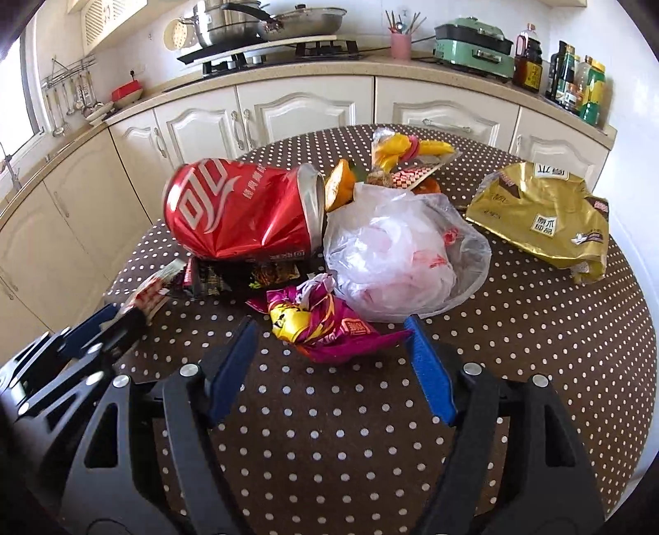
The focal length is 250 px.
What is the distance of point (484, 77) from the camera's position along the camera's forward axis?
1.641 ft

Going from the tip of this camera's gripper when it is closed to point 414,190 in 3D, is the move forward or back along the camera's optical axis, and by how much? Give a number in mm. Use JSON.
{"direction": "forward", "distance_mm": 80}

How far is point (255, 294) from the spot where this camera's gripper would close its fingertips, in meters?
0.06

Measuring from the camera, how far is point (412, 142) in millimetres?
210

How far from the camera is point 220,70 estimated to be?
74.6cm

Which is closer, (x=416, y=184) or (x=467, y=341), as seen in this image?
(x=467, y=341)

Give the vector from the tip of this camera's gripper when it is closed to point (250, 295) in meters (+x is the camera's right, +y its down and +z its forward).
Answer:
(-0.052, -0.010, 0.023)

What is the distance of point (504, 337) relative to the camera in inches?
4.86

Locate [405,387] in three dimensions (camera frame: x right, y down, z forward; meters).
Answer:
(0.037, 0.067, 0.111)

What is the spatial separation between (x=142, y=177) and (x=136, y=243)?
382mm

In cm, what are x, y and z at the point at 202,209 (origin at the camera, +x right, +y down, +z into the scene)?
(-7.5, -2.6, 13.4)

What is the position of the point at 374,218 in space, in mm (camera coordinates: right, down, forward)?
(23, -19, 133)

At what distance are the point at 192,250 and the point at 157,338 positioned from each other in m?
0.07

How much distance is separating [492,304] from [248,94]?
77.3cm

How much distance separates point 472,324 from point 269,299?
4.63 inches

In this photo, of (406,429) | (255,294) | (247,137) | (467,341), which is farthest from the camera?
(247,137)

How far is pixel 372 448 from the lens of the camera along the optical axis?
0.298 feet

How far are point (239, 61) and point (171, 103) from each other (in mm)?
285

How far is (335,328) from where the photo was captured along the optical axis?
10.3 centimetres

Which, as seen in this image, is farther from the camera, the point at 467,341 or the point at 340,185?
the point at 340,185

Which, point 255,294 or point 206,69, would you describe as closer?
point 255,294

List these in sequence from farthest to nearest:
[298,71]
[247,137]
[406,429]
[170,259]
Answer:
[247,137], [298,71], [170,259], [406,429]

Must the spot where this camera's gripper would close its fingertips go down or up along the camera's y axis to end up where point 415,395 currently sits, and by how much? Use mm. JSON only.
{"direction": "down", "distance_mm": 35}

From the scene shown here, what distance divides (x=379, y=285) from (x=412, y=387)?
5.6cm

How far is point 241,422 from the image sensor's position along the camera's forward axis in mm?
100

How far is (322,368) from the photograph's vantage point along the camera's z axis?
0.397ft

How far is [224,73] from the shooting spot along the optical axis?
62.3cm
